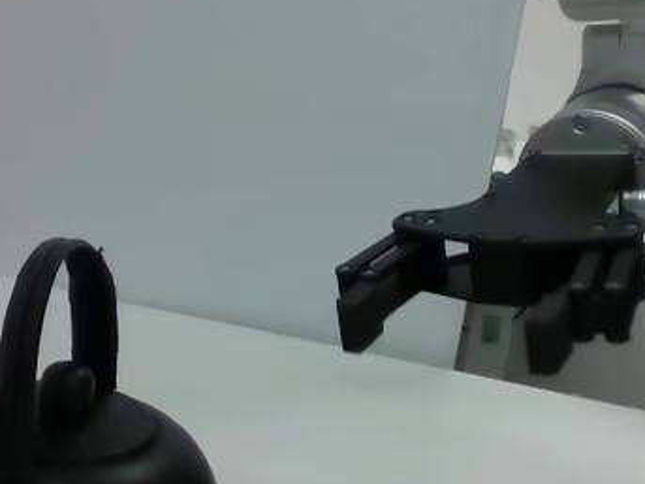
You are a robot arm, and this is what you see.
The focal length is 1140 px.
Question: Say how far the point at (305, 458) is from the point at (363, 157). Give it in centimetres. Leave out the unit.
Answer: 27.5

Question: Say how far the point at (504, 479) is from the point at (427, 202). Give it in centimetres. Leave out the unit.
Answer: 24.7

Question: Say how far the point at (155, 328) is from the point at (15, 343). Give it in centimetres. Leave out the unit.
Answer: 46.0

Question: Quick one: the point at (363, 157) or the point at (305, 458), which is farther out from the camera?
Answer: point at (363, 157)

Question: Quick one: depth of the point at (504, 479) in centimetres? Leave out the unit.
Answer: 67.2

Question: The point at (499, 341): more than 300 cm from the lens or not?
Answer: no

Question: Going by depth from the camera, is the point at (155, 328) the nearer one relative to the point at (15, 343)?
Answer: no

